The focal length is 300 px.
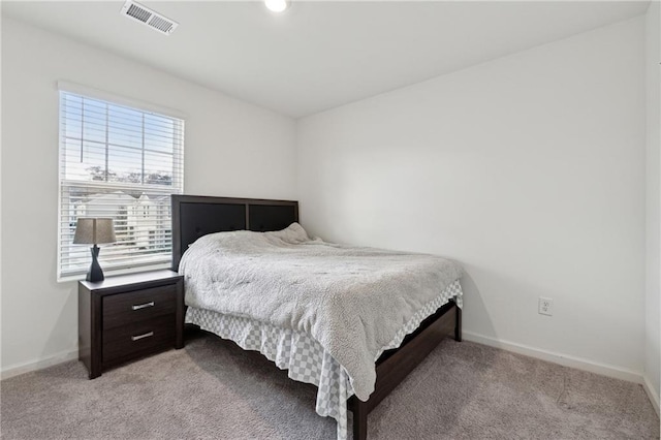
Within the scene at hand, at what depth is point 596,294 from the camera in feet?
6.68

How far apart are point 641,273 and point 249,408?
2527 millimetres

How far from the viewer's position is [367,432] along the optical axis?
4.67 ft

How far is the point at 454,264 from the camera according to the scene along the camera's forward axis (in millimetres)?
2455

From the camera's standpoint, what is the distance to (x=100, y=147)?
92.0 inches

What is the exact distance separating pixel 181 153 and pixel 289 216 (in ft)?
4.69

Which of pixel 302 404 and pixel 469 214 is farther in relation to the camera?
pixel 469 214

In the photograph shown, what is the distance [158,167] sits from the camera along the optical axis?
2.69 metres

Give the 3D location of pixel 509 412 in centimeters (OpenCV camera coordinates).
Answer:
(96, 103, 160)

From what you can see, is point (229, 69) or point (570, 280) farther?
point (229, 69)

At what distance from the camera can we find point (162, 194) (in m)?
2.71

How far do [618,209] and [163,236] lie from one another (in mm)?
3500

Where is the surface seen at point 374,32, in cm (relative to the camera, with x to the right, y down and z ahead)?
(31, -131, 209)

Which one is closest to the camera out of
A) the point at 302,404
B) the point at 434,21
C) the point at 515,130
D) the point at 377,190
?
the point at 302,404

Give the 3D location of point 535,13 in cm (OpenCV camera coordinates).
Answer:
(130, -131, 189)

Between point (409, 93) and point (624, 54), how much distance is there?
4.95ft

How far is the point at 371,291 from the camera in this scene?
1.53m

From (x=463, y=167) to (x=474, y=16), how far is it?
1.11 meters

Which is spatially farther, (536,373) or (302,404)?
(536,373)

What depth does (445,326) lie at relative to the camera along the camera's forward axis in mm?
2334

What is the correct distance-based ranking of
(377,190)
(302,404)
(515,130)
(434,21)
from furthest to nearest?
(377,190), (515,130), (434,21), (302,404)

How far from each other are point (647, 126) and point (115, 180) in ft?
12.3

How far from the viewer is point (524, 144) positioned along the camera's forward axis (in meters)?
2.29
